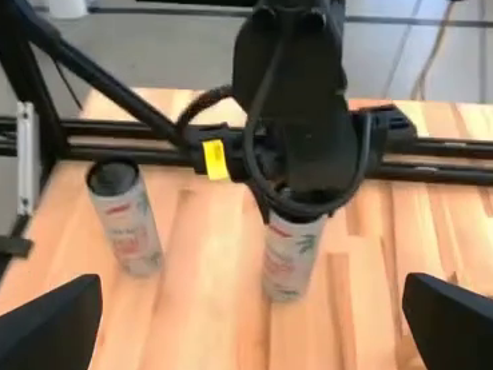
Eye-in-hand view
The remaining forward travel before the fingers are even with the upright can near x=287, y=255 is 11 inches.
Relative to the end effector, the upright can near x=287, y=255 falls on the right.
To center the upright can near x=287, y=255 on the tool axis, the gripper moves 2 inches to the right and 5 inches down.
